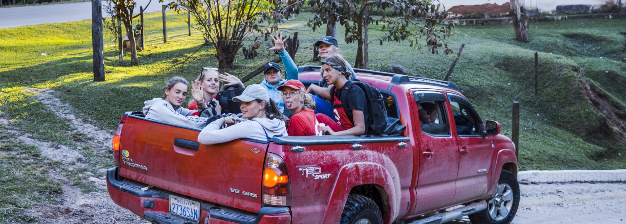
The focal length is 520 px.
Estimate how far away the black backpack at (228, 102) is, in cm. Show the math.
Edge pixels: (244, 88), (221, 113)
True span ≈ 36.6 cm
Span in pixels = sqrt((244 - 221)^2 + (113 - 88)^2) = 34 px
Depth = focal length * true span / span in pixels = 520 * 36.6 / 34 = 559.8 cm
